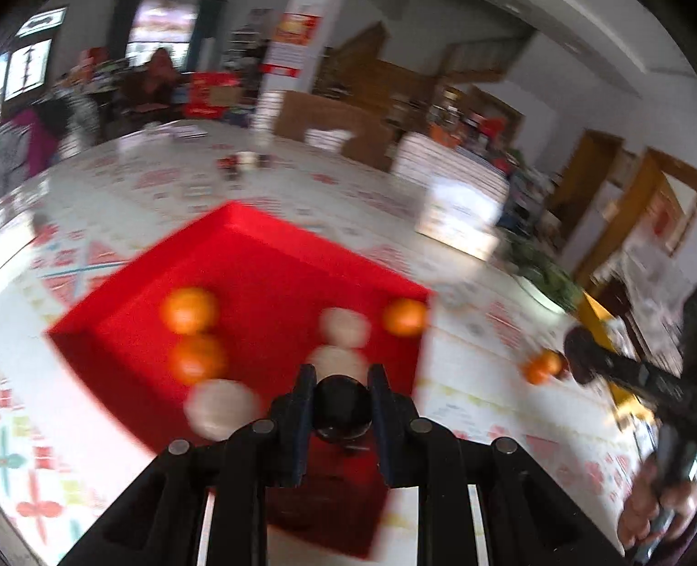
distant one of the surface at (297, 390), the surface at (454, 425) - The surface at (454, 425).
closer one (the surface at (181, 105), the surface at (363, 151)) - The surface at (363, 151).
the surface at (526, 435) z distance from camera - 0.205 meters.
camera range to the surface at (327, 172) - 0.543 meters.
